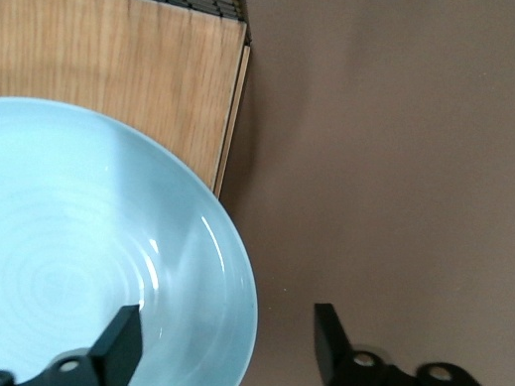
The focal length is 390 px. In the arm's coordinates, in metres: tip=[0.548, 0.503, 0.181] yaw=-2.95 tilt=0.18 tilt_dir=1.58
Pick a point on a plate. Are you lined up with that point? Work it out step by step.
Plate: at (67, 218)
Where the gripper would land: (245, 184)
Error right in the image ≈ -0.097 m
Error up in the image ≈ 0.020 m, ignoring height (the point only appears below the landing spot because of the viewpoint)
Image right, in the arm's axes = (cos(yaw), sin(yaw)) = (cos(-2.95), sin(-2.95)) = (-0.982, -0.190)
Image up, in the arm's axes = (-sin(yaw), cos(yaw)) = (0.190, -0.982)
Move = error right × image right + error up × image up = -0.097 × (-0.982, -0.190) + 0.020 × (0.190, -0.982) = (0.099, -0.001) m
New position = tip + move = (0.548, 0.503) + (0.099, -0.001) = (0.647, 0.502) m
Length of the move = √(0.099² + (-0.001)²) = 0.099 m
Lined up (within 0.02 m)? 0.099 ≥ 0.02, so no
